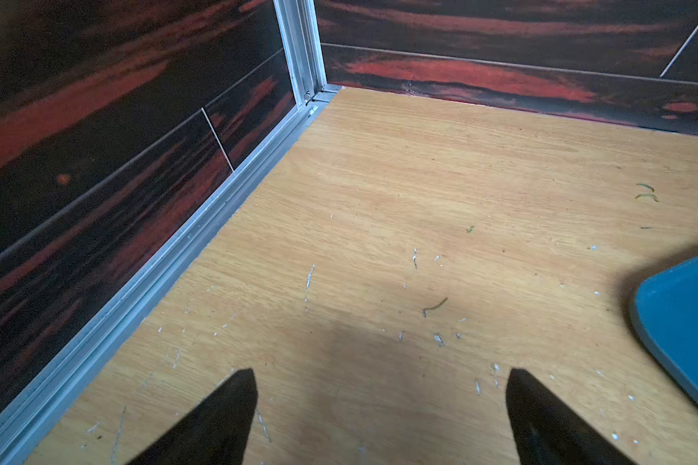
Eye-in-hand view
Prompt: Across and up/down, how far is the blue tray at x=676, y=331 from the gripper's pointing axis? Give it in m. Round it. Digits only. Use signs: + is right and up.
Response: 0.20, -0.04

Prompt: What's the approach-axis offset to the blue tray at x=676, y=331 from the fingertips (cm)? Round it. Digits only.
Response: 6

